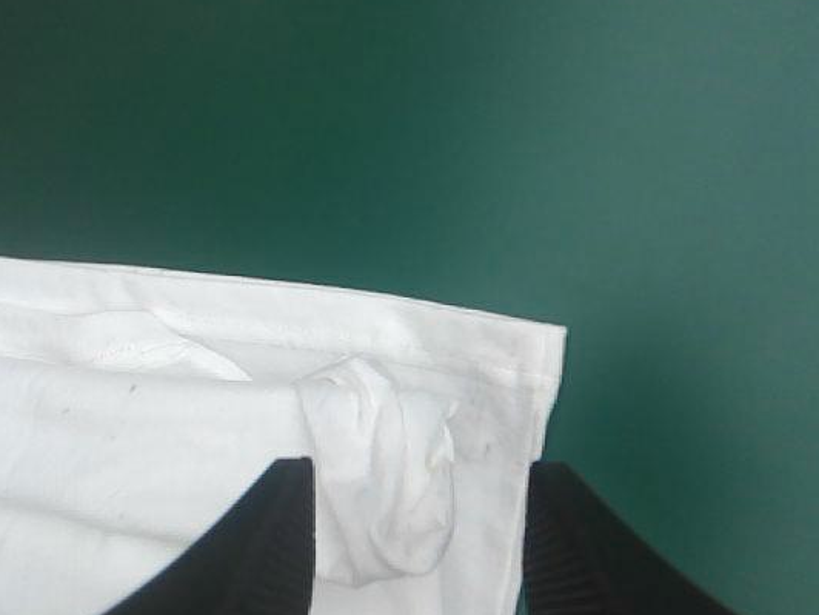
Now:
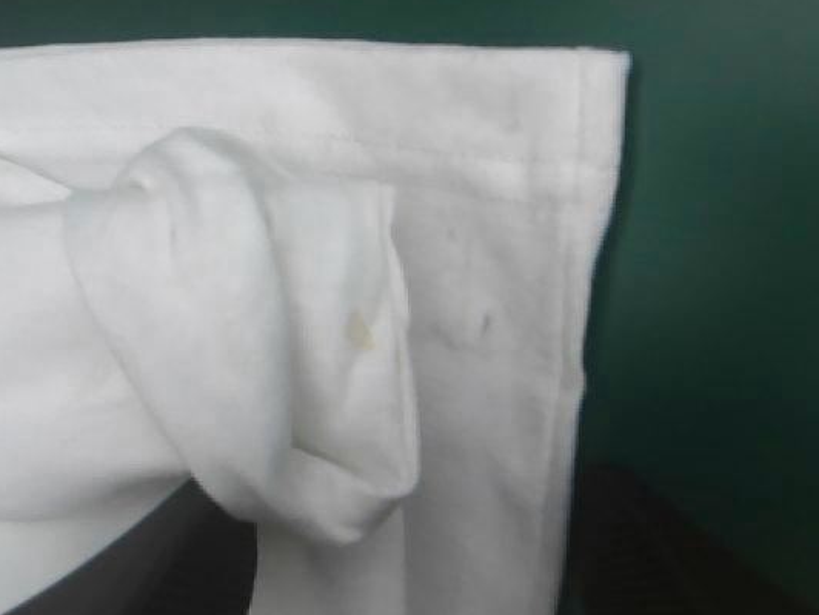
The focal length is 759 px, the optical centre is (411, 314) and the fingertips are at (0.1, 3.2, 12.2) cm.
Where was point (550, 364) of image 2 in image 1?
[522, 469]
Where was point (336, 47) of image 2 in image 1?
[421, 304]
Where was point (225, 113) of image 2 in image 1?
[348, 327]
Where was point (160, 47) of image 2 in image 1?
[313, 289]
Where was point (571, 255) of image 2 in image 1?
[537, 415]
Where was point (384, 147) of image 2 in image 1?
[440, 354]
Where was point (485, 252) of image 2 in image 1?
[491, 411]
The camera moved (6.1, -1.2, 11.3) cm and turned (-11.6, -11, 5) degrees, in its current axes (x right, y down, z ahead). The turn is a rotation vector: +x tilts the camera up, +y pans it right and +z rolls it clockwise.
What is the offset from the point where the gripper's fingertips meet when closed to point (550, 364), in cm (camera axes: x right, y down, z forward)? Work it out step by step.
In image 1: (522, 469)
Lens distortion: small
Corrected for the turn = (522, 469) rotated by (11.6, 11, -5) degrees = (681, 300)
Shift in x = 681 - 550 = 131 px
Pixels from centre = 681 - 411 = 270 px
Depth = (focal length × move right - pixels from centre × move ahead) / shift = (759 × 6.1 - 270 × 11.3) / 131 = (4629.9 - 3051) / 131 = 1578.9 / 131 = 12.1 cm
Right of the camera = (x - centre x) × depth / focal length = (550 - 411) × 12.1 / 759 = 2.2 cm
Down from the camera = (y - centre y) × depth / focal length = (364 - 314) × 12.1 / 759 = 0.8 cm
From the fingertips = (right, down, depth) - fingertips = (2.2, 0.8, 12.1) - (0.1, 3.2, 12.2) = (2.1, -2.4, -0.1) cm
Would closing now pinch that exact spot? no
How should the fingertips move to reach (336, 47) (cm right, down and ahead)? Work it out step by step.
In image 1: (421, 304)
Lens distortion: small
Corrected for the turn = (421, 304) rotated by (11.6, 11, -5) degrees = (563, 138)
Shift in x = 563 - 336 = 227 px
Pixels from centre = 563 - 411 = 152 px
Depth = (focal length × move right - pixels from centre × move ahead) / shift = (759 × 6.1 - 152 × 11.3) / 227 = (4629.9 - 1717.6) / 227 = 2912.3 / 227 = 12.8 cm
Right of the camera = (x - centre x) × depth / focal length = (336 - 411) × 12.8 / 759 = -1.3 cm
Down from the camera = (y - centre y) × depth / focal length = (47 - 314) × 12.8 / 759 = -4.5 cm
From the fingertips = (right, down, depth) - fingertips = (-1.3, -4.5, 12.8) - (0.1, 3.2, 12.2) = (-1.4, -7.7, 0.6) cm
Would closing now pinch that exact spot? no
